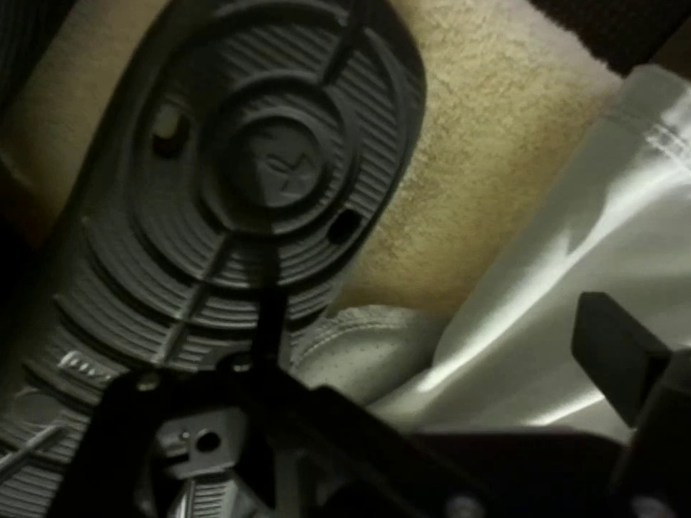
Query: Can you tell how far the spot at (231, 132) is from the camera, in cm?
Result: It's roughly 13.7 centimeters from the lens.
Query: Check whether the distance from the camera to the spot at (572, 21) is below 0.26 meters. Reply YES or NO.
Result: YES
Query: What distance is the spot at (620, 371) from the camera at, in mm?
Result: I'd estimate 138 millimeters.
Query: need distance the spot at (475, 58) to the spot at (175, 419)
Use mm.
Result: Around 136 millimeters, point to point.
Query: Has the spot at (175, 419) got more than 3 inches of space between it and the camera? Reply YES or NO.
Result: YES
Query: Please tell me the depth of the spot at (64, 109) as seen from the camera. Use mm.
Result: Close to 194 millimeters.
